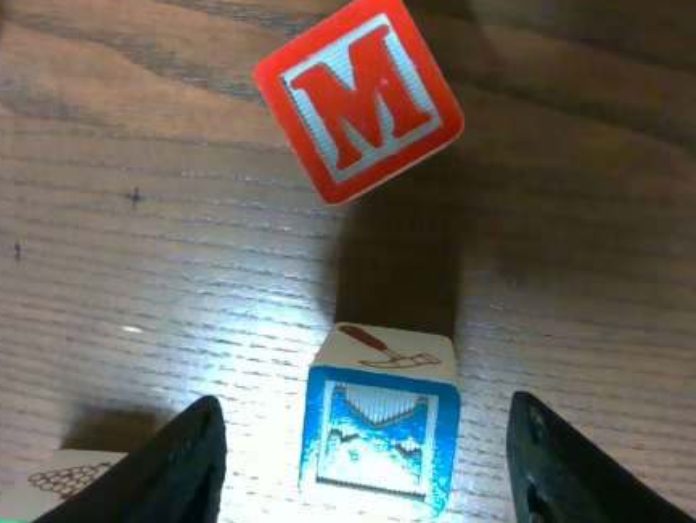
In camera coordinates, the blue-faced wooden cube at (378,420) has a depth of 4 inches.
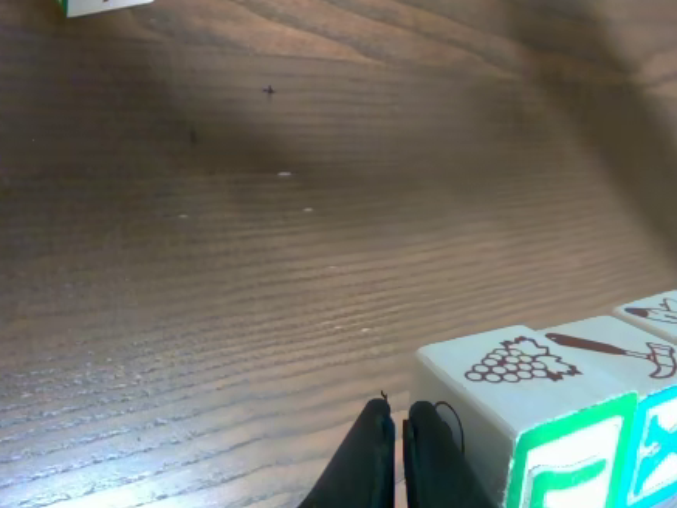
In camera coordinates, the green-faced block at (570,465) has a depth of 3 inches.
